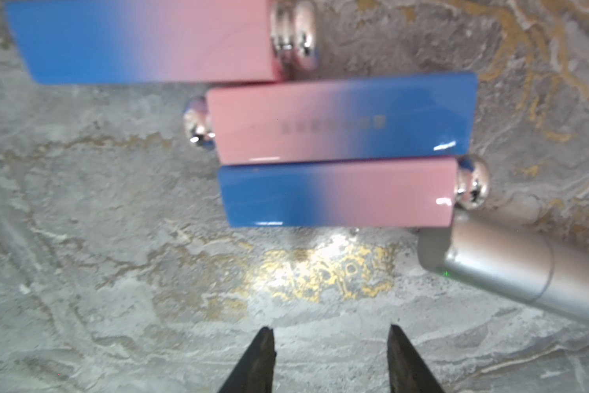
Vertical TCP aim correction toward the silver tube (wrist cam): up
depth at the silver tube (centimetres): 8.2
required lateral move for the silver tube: right
